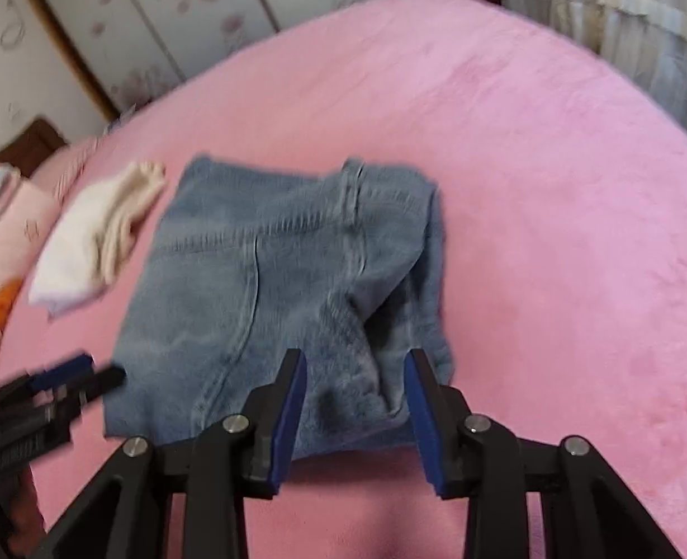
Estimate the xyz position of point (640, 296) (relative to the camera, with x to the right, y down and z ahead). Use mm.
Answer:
(213, 14, 176)

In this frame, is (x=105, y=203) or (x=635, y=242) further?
(x=105, y=203)

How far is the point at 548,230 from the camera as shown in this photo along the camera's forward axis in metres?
0.235

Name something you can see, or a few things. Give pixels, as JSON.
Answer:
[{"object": "jeans", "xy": [253, 287]}]

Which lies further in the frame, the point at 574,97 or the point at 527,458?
the point at 574,97

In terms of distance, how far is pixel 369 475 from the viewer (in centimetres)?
19.0

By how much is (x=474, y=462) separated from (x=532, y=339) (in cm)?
16.2

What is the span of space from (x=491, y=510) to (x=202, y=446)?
6.5 cm

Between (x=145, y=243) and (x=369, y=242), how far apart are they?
0.398m

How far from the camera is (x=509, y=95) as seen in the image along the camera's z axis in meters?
0.348

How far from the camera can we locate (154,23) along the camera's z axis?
1.455 meters

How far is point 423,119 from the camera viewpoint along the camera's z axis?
38.1cm

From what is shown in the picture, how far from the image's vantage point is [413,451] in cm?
18.9

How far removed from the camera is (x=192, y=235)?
11.12 inches

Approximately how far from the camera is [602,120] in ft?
0.892

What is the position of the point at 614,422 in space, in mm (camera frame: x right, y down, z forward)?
(165, 90, 147)

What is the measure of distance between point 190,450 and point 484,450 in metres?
0.071

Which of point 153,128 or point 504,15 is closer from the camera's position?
point 504,15
